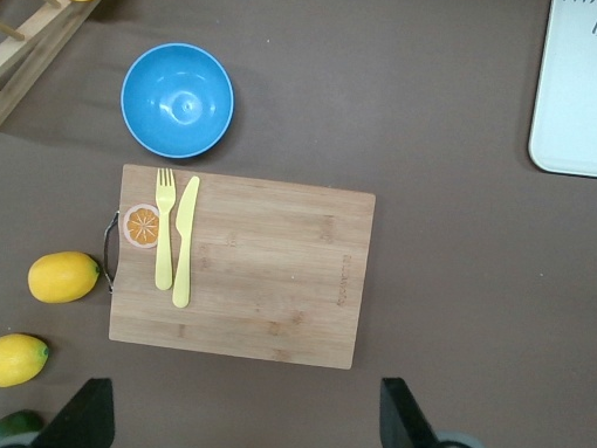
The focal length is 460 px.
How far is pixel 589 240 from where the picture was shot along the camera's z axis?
61.8cm

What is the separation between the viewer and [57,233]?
1.948ft

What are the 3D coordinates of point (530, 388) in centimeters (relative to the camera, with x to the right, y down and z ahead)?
(31.9, 22.7, 63.8)

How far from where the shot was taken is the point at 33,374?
1.904 ft

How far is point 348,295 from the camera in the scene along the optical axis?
60.0 centimetres

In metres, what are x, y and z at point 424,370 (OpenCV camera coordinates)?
(0.172, 0.200, 0.631)

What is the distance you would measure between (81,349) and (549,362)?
2.107 feet

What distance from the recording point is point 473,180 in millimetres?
605

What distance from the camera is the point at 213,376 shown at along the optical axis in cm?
62.2

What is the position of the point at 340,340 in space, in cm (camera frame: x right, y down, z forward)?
(5.4, 15.5, 60.6)

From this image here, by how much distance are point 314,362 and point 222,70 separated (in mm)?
390

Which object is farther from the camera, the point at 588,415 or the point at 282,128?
the point at 588,415

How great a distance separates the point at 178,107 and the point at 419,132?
0.31m

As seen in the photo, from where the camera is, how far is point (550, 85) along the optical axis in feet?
1.95

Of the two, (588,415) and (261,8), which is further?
(588,415)

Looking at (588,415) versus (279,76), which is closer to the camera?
(279,76)

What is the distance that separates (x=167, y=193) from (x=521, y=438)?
589mm

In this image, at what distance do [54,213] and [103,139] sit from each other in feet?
0.40

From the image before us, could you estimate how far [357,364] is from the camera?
62.6 cm

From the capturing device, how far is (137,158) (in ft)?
1.92

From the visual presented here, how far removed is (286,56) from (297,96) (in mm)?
53
